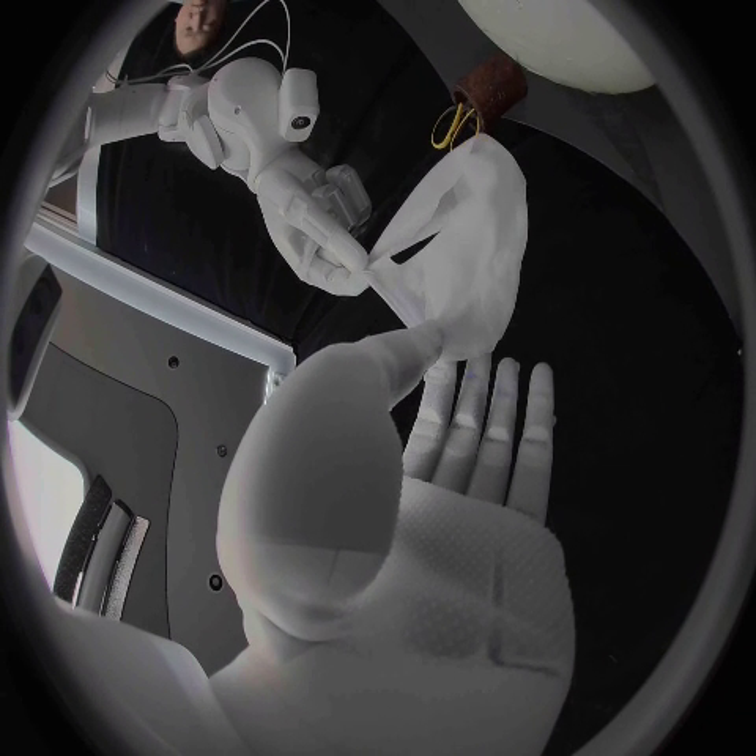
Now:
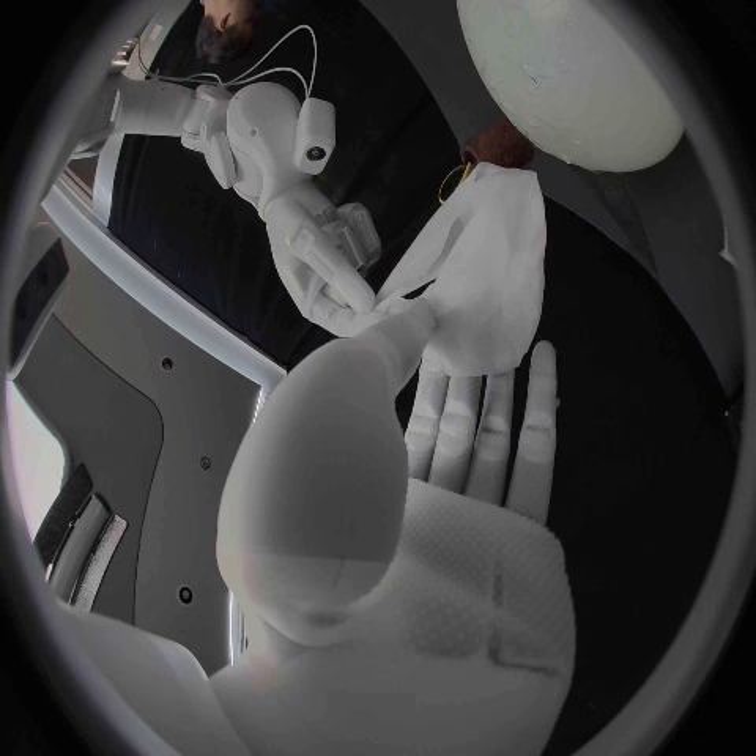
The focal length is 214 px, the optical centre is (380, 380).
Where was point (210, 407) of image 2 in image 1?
[220, 396]
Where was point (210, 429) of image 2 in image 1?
[223, 418]
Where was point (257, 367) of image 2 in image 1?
[263, 349]
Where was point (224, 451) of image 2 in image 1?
[239, 436]
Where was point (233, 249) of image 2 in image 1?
[225, 235]
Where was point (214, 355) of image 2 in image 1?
[219, 344]
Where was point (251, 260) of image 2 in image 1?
[244, 243]
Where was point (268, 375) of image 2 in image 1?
[275, 354]
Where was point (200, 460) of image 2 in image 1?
[217, 449]
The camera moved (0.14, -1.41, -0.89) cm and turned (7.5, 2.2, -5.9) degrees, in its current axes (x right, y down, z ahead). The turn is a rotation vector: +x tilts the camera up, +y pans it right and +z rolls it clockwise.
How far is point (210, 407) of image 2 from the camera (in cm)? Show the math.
Same point in image 1: (220, 396)
Lens distortion: too large to triangulate
Estimated depth ≈ 114.3 cm
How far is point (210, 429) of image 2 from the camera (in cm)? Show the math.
Same point in image 1: (223, 418)
Lens distortion: too large to triangulate
Estimated depth ≈ 110.1 cm
